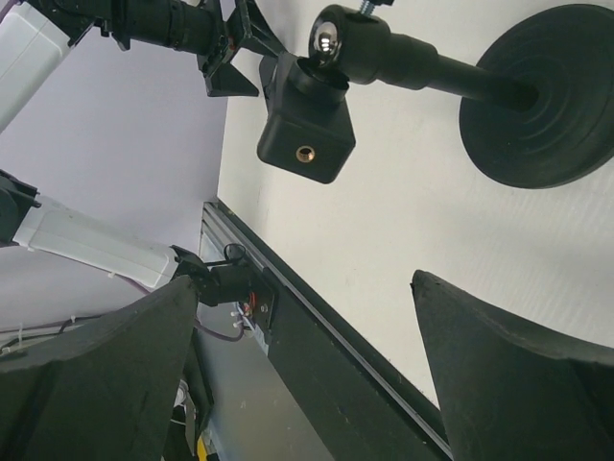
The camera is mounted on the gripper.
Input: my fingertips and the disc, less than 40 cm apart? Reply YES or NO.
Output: YES.
